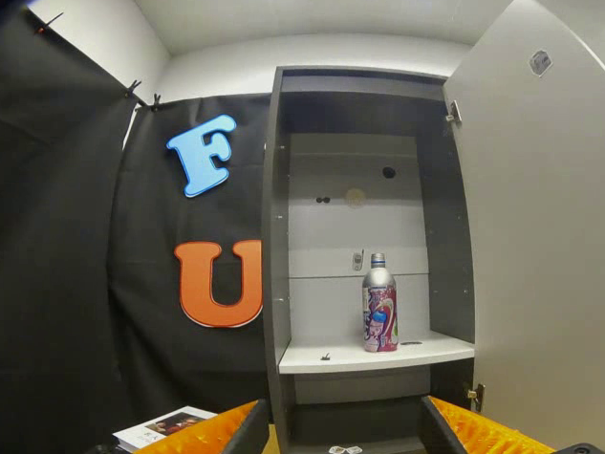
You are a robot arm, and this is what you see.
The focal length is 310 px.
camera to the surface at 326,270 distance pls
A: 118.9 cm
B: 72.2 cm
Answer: B
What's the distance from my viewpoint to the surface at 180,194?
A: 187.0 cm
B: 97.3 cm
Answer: B
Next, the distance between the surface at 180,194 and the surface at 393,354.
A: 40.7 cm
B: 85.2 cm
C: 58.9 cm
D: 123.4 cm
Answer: B
